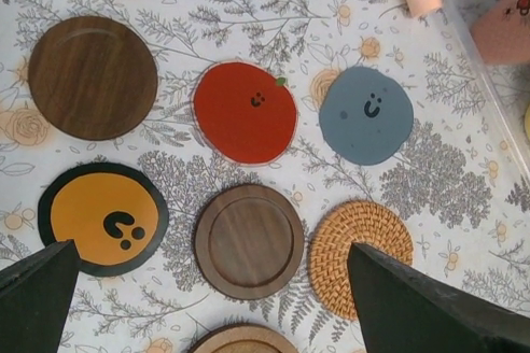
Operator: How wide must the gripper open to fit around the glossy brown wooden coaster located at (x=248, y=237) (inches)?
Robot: 3.5 inches
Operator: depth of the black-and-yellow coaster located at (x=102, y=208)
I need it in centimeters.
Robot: 33.3 centimeters
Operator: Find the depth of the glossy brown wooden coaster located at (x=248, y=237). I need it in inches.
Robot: 14.1 inches
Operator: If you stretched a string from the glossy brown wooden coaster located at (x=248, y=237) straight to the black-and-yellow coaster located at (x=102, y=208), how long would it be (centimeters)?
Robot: 11.2 centimeters
